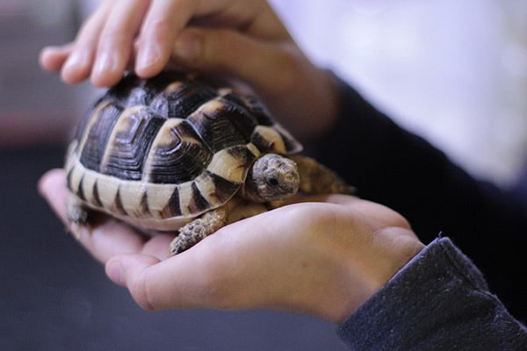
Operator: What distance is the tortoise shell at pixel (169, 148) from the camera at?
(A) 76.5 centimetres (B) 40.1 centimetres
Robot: B
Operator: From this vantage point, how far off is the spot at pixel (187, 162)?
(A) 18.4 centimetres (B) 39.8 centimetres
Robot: B
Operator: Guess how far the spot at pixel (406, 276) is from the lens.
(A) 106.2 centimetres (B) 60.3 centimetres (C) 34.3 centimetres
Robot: C
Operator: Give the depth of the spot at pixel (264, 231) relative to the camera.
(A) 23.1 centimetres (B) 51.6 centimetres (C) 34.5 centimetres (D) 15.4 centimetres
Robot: C
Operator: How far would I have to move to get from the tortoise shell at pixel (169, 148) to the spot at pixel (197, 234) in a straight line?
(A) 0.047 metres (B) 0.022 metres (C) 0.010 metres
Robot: A
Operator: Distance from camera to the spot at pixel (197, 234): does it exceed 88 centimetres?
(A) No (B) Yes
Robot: A
